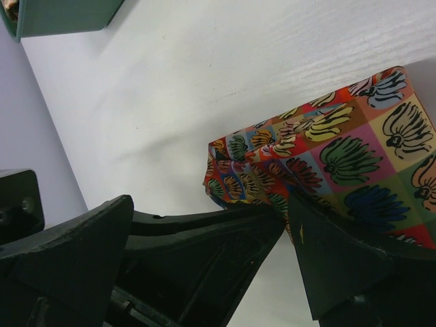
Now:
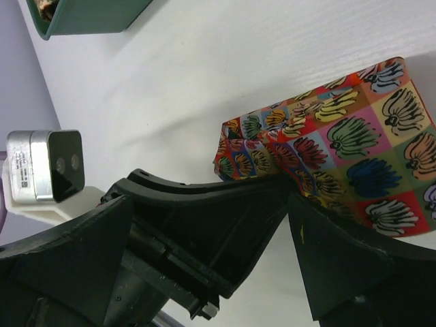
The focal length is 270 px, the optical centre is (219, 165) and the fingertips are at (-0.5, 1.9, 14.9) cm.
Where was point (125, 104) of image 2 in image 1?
[113, 112]
